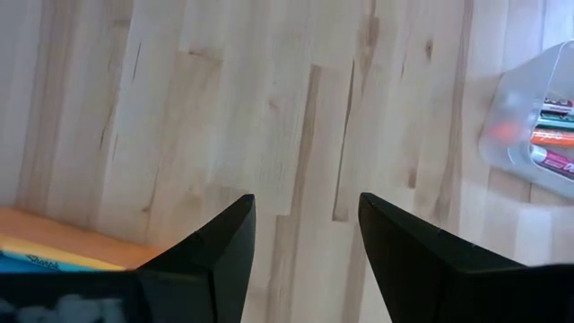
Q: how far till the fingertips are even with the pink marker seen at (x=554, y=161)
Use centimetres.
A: 20.4 centimetres
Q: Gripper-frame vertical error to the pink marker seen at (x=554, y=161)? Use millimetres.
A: down by 59 millimetres
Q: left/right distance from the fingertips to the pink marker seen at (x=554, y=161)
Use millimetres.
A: right by 288 millimetres
